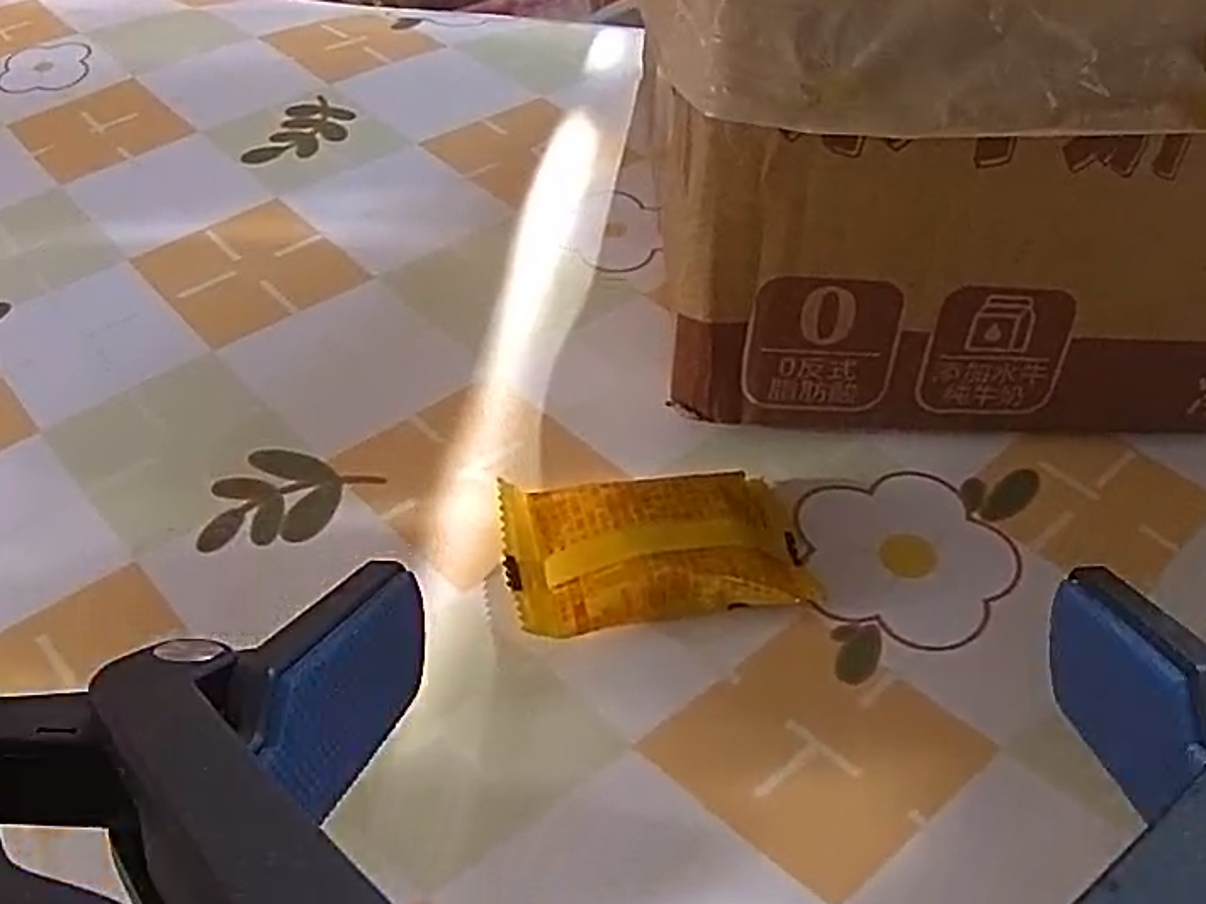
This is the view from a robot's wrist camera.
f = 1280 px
Answer: to be horizontally centred in the photo, the cardboard box at (1111, 90) moves left.
The side of the image the yellow candy packet at (653, 558) must move toward to reach the cardboard box at (1111, 90) is the right.
The answer for where the cardboard box at (1111, 90) is vertically in the image relative to the yellow candy packet at (653, 558) is up.
